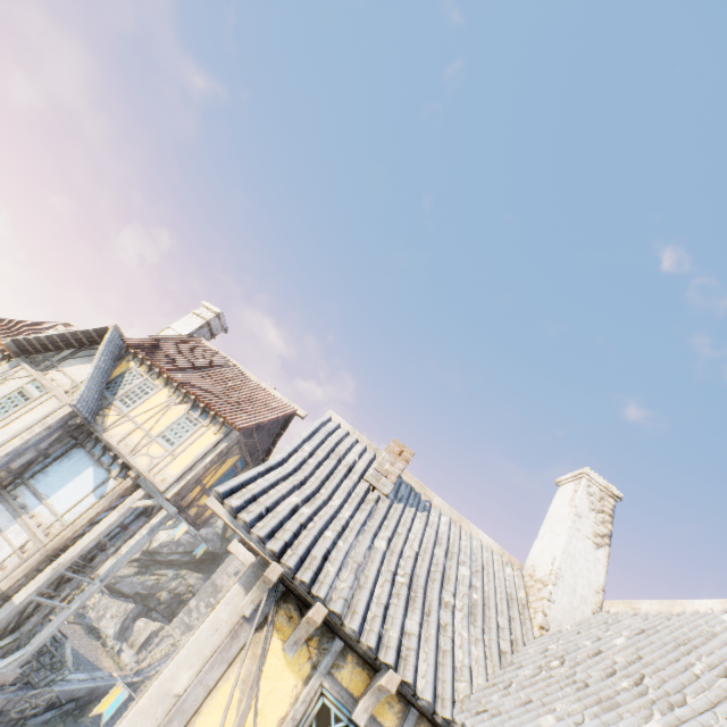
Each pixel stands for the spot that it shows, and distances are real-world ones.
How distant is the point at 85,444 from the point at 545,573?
48.4 ft

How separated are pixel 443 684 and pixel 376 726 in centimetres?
84

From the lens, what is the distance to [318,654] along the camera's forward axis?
13.6 feet

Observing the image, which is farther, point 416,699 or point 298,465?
point 298,465

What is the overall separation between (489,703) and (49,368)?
1720cm

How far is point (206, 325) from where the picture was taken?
18969 millimetres

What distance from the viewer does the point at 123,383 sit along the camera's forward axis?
1412cm

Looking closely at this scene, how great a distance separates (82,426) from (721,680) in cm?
1654

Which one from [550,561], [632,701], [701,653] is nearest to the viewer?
[632,701]

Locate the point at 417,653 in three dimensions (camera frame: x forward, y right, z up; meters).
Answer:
(4.18, 0.62, -3.34)

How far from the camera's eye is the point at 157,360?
14664mm

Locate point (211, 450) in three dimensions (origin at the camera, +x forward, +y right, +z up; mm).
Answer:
(12898, -5381, -3084)

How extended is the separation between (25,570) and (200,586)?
3640 centimetres

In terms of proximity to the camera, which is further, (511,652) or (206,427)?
(206,427)

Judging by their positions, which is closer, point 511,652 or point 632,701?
point 632,701

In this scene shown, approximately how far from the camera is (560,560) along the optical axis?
21.5 feet

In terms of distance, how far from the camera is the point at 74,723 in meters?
15.8

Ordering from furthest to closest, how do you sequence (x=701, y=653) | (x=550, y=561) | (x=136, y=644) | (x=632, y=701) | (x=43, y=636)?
(x=136, y=644)
(x=43, y=636)
(x=550, y=561)
(x=701, y=653)
(x=632, y=701)

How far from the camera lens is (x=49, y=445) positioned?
40.9 feet

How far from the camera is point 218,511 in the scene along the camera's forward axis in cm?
436

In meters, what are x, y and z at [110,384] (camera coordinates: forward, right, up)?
(14.03, -9.76, -0.81)

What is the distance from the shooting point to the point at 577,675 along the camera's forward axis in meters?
4.01

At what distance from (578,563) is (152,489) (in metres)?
12.3
